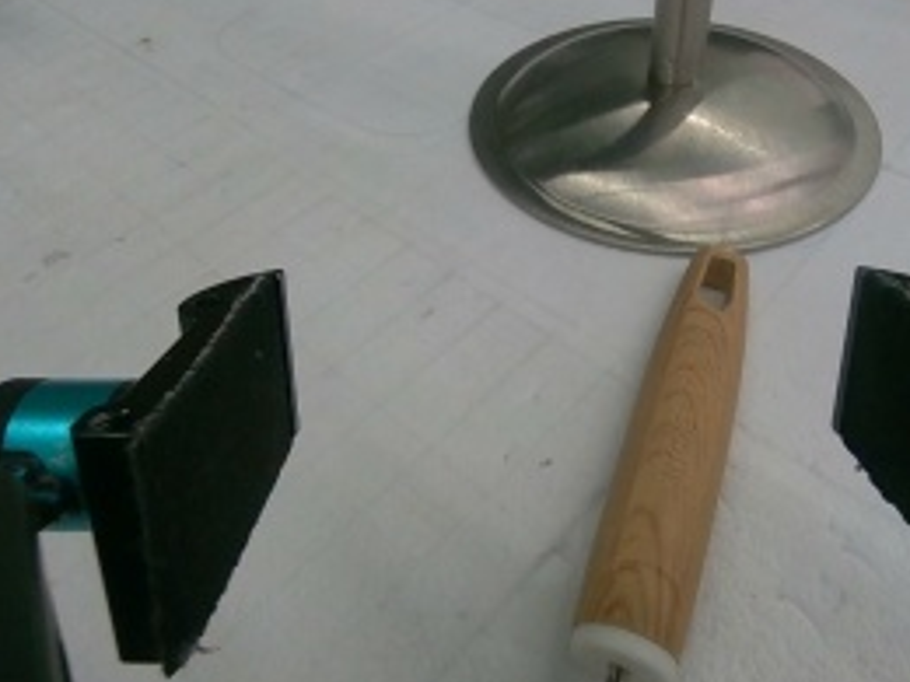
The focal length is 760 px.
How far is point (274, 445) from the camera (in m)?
0.093
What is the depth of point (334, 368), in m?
0.208
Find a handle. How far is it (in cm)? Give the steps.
Location: (673, 459)
Endpoints: (623, 449), (721, 473)
Apparent span = sqrt((721 - 623)^2 + (473 - 449)^2) = 101 px
Real span ≈ 2.2 cm
Distance = focal length * real span / apparent span = 760 * 2.2 / 101 = 16.6 cm
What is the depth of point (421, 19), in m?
0.349
